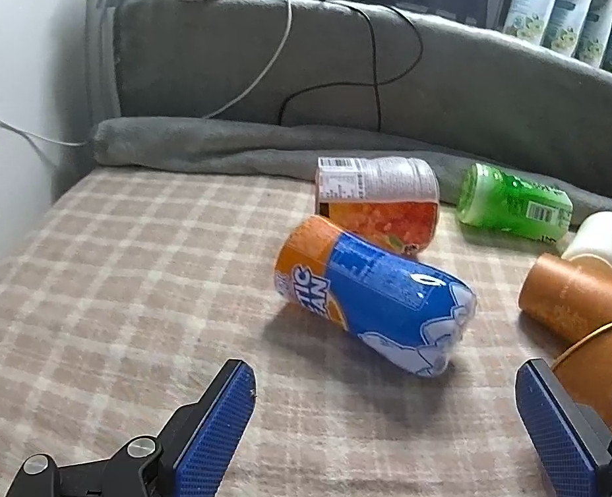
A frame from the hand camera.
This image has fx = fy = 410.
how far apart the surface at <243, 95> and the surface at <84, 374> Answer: 0.353 meters
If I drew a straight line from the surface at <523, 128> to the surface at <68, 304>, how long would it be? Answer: 0.516 meters
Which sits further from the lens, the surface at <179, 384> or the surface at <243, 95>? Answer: the surface at <243, 95>
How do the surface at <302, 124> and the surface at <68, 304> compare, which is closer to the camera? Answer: the surface at <68, 304>
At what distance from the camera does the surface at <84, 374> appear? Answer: 0.232 meters
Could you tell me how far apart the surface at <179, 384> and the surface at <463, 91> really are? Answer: 0.416 meters
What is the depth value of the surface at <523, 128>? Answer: 0.434 meters
